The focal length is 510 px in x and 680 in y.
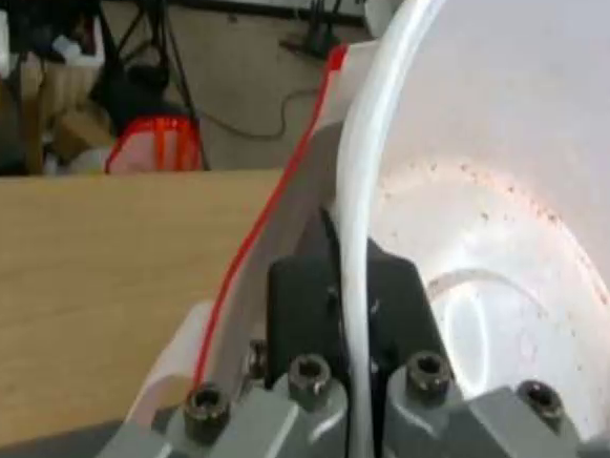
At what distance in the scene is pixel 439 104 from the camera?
197 millimetres

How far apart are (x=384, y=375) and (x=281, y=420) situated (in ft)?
0.096

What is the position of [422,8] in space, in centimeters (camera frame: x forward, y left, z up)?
(13.4, -3.0, 4.2)

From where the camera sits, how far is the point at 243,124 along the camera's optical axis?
2207 millimetres

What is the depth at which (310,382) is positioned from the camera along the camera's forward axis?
9.7cm

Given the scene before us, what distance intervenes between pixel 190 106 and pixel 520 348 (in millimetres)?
1799

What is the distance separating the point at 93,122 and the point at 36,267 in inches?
52.20

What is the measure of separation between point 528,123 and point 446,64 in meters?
0.051

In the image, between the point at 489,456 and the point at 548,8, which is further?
the point at 548,8

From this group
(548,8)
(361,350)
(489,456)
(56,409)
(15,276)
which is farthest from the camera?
(15,276)

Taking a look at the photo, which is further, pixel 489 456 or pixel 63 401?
pixel 63 401

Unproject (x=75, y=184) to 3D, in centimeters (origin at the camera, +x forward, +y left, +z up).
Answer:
(55.4, 25.4, 3.7)

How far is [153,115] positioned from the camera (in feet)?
6.022

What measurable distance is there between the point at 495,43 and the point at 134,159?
55.21 inches

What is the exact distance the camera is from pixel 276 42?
2791 mm

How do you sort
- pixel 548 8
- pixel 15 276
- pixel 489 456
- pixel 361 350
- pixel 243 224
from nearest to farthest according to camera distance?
pixel 489 456 < pixel 361 350 < pixel 548 8 < pixel 15 276 < pixel 243 224

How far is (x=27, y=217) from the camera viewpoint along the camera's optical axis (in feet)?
1.651

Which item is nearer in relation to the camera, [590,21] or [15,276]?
[590,21]

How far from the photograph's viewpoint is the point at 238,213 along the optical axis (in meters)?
0.598

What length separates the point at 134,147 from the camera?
145.8 centimetres

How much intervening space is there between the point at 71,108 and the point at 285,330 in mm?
1876

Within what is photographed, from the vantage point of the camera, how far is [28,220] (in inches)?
19.76

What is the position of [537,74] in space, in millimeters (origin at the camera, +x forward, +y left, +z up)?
(202, -90, 45)
